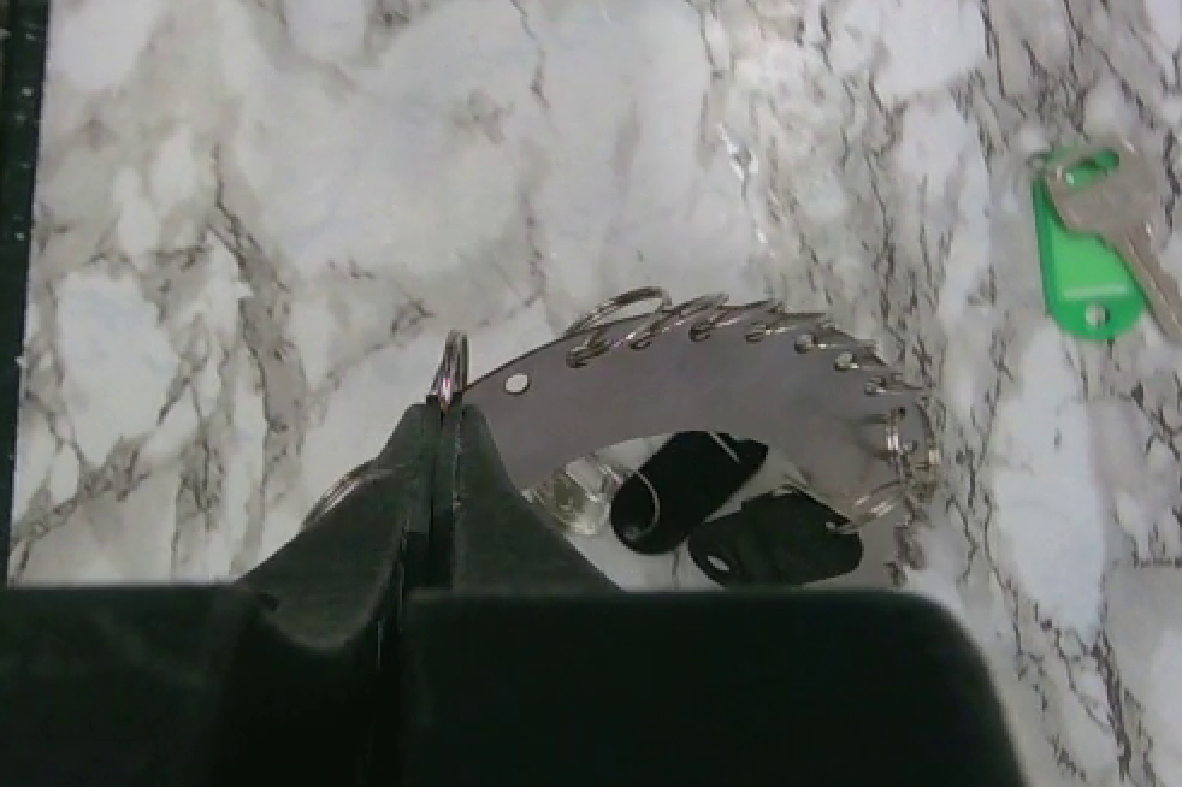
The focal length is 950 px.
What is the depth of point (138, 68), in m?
0.291
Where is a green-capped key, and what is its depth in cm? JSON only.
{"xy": [1096, 299], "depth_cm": 23.4}
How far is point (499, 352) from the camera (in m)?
0.263
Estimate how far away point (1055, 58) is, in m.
0.242
